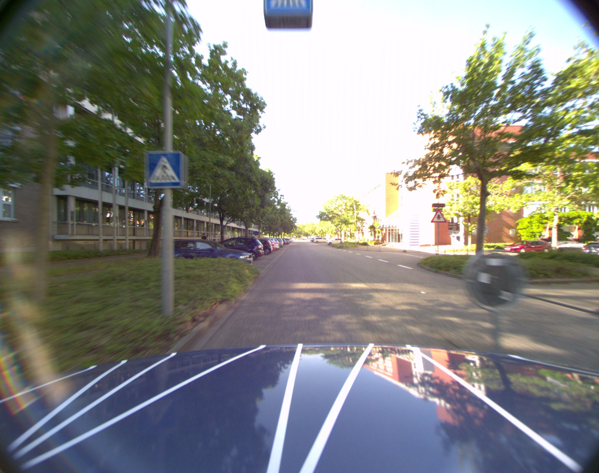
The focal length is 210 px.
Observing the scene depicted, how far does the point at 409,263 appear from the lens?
573 inches

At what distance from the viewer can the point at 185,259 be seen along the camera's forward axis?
9.40 metres

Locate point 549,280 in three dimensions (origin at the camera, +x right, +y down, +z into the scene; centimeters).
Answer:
(839, 138, 709)

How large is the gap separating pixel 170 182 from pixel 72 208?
1920cm

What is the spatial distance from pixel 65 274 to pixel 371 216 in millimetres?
51834

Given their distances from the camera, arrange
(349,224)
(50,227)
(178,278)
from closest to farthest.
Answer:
(178,278) < (50,227) < (349,224)

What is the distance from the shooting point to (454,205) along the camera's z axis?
2725cm

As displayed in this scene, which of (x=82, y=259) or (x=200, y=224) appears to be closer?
(x=82, y=259)

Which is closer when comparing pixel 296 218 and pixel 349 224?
pixel 349 224

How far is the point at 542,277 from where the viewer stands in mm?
7445

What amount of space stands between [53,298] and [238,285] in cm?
361

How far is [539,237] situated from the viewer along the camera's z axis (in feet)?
112

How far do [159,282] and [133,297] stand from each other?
0.91 m

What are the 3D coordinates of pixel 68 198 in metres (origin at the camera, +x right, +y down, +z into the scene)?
(-16.90, -2.96, 15.34)

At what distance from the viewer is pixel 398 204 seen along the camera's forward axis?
43.8m

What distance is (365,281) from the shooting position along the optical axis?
7963mm

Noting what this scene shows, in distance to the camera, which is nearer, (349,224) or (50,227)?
(50,227)

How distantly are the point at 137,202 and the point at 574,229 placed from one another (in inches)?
2442

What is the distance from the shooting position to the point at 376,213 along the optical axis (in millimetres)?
49778

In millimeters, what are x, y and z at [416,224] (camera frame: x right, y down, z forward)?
(17505, -2145, 31909)

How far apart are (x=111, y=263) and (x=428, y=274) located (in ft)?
53.8

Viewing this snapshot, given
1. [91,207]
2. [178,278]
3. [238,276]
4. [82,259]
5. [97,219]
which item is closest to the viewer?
[178,278]

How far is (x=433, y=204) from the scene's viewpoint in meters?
34.6
